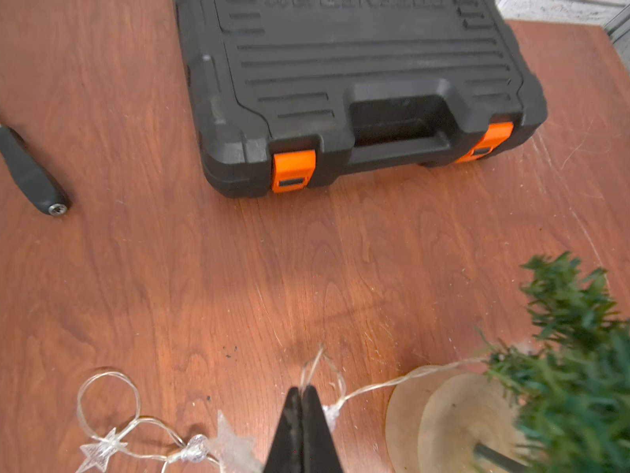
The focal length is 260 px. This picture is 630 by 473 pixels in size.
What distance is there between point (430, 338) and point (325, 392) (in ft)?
0.395

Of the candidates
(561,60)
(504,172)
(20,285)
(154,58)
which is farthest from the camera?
(561,60)

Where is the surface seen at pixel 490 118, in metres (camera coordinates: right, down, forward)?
(0.173, -0.109, 0.274)

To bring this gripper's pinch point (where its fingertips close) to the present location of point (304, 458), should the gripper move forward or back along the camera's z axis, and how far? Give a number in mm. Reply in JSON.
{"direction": "back", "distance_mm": 30}

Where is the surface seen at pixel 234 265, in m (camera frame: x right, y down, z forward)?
(-0.078, 0.027, 0.252)

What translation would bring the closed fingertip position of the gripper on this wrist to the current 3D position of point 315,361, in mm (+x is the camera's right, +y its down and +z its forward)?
(4, 56, 150)

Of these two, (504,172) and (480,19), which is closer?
(480,19)

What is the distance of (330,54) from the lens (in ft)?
0.831

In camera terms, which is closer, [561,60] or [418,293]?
[418,293]

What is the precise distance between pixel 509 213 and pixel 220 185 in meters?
0.348

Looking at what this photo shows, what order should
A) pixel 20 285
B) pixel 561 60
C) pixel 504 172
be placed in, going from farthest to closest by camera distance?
pixel 561 60
pixel 504 172
pixel 20 285

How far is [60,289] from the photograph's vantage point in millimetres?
215

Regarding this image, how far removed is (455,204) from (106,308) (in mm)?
379

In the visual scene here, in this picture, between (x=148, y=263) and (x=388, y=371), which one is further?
(x=388, y=371)

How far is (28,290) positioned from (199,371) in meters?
0.156

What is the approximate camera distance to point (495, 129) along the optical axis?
28.6cm

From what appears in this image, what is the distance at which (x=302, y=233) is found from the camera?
0.910ft

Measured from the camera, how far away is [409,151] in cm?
26.7

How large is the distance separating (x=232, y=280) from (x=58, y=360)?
0.146 meters

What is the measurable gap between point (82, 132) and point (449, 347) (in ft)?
1.390

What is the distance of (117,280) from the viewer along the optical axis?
22.7 cm

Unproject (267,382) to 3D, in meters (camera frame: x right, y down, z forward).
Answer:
(-0.042, 0.121, 0.230)

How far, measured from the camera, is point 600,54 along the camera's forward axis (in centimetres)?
50.3

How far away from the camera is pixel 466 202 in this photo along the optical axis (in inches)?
13.22

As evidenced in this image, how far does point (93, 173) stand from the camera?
0.248 metres

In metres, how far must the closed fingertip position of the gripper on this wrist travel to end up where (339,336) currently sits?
0.168

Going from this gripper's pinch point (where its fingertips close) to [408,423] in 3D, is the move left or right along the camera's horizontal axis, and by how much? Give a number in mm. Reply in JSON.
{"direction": "right", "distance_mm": 80}
